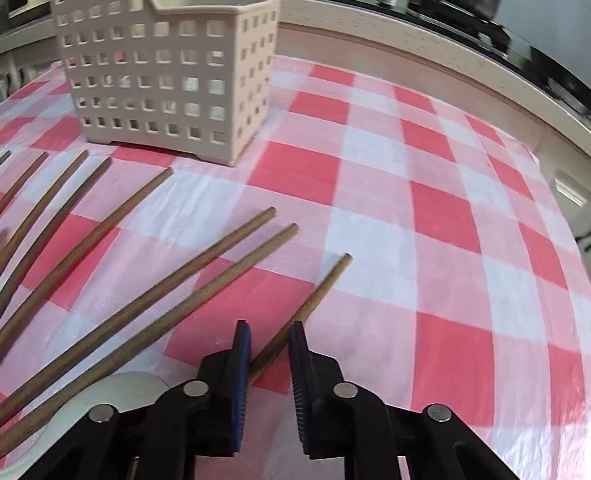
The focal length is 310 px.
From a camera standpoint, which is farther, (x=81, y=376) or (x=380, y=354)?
(x=380, y=354)

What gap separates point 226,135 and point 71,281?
0.125 metres

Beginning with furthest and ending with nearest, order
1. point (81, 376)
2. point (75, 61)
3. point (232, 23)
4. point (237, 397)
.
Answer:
1. point (75, 61)
2. point (232, 23)
3. point (81, 376)
4. point (237, 397)

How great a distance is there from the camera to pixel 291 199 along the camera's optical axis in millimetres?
188

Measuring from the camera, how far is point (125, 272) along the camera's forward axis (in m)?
0.138

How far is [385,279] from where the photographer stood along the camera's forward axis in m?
0.160

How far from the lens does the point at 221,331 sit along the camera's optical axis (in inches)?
5.04

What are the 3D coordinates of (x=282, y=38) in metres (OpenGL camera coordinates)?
(-0.011, 0.285, -0.364)

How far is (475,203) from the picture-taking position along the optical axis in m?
0.224

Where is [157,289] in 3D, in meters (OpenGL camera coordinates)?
(-0.065, -0.023, -0.133)

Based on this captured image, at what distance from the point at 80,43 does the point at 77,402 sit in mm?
214

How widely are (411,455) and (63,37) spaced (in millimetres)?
284

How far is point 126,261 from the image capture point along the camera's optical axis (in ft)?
0.464

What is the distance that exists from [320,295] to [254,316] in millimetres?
34

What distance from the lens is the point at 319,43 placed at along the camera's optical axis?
1.192ft

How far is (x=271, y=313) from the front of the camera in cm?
13.8

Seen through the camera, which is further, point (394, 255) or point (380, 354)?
point (394, 255)

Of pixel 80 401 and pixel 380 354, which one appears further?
pixel 380 354

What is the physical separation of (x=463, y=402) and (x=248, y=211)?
15.9 cm

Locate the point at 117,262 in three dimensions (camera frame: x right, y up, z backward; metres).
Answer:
(-0.093, -0.011, -0.140)

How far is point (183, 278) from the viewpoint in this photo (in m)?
0.140

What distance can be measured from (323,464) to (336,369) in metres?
0.049

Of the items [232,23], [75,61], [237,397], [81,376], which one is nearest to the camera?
[237,397]
